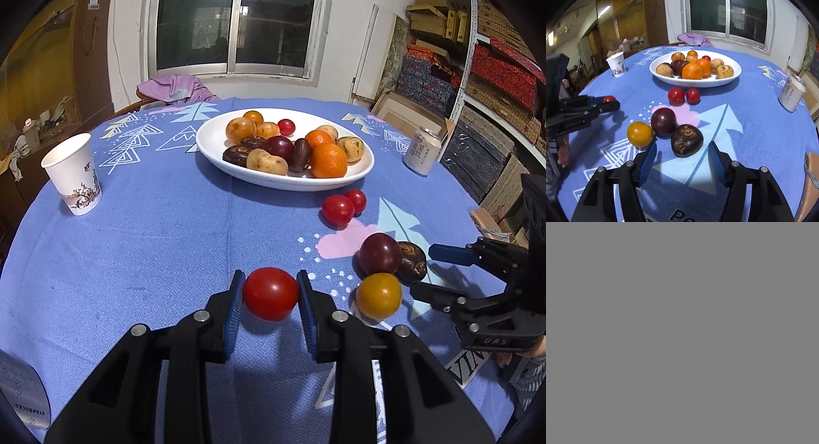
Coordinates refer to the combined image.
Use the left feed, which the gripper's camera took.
Width of the red tomato at (270, 298) greater than 5 centimeters? Reply YES or NO. Answer: NO
Can you tell me whether the blue tablecloth at (143, 246) or the red tomato at (270, 298) is closer to the camera? Answer: The red tomato
